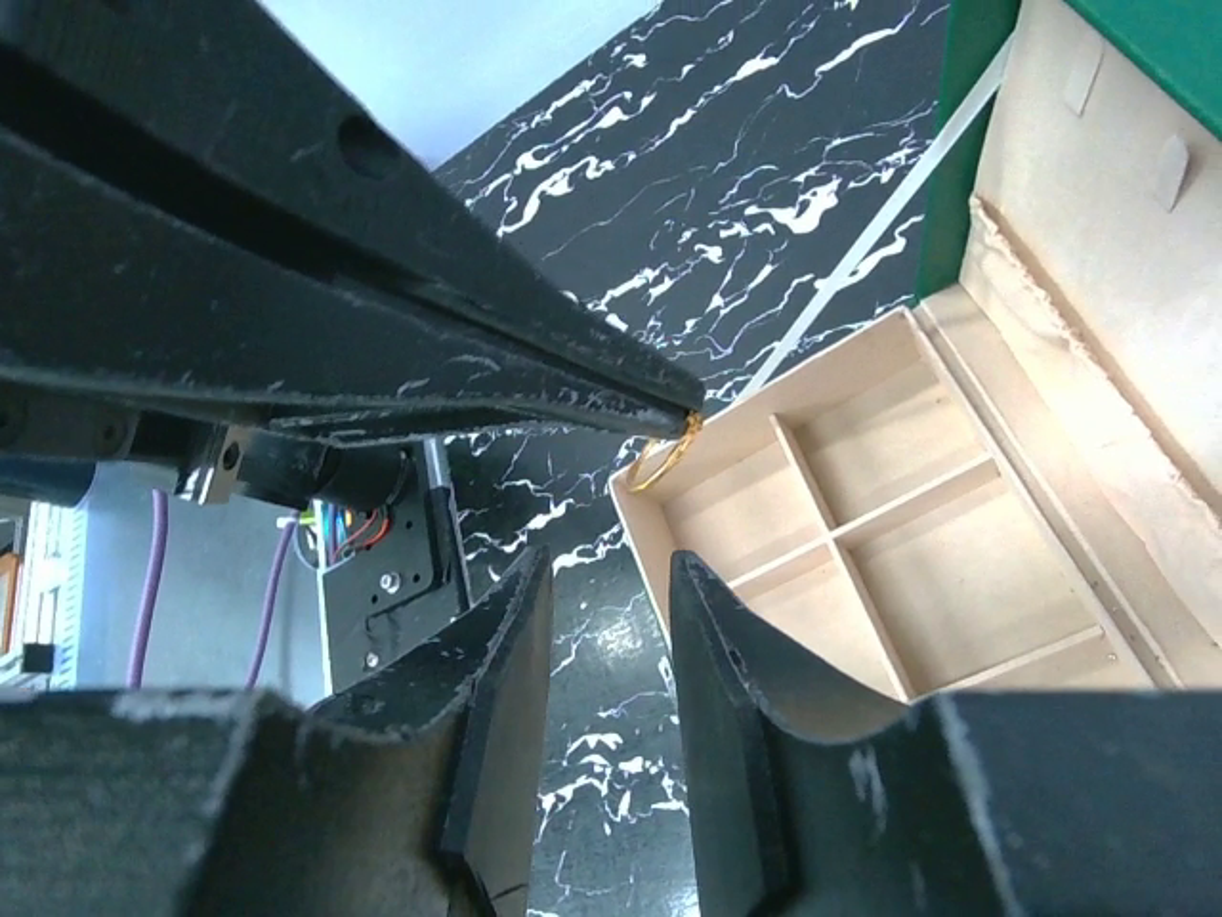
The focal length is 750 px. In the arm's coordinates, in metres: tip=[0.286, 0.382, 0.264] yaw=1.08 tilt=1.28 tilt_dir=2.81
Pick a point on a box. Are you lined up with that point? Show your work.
Box: at (965, 501)
Where the gripper would land if it went straight down: (868, 672)
Error right in the picture ≈ 0.055 m
Error up in the picture ≈ 0.074 m
Picture right, in the arm's axes = (cos(yaw), sin(yaw)) = (cos(1.08), sin(1.08)) = (0.471, 0.882)
Picture up, in the arm's axes = (-sin(yaw), cos(yaw)) = (-0.882, 0.471)
Move = error right × picture right + error up × picture up = 0.055 × (0.471, 0.882) + 0.074 × (-0.882, 0.471) = (-0.039, 0.083) m
Goal = tip + move = (0.286, 0.382) + (-0.039, 0.083) = (0.247, 0.465) m
Distance to move = √((-0.039)² + 0.083²) = 0.092 m
Lined up (within 0.02 m)? 0.092 ≥ 0.02, so no
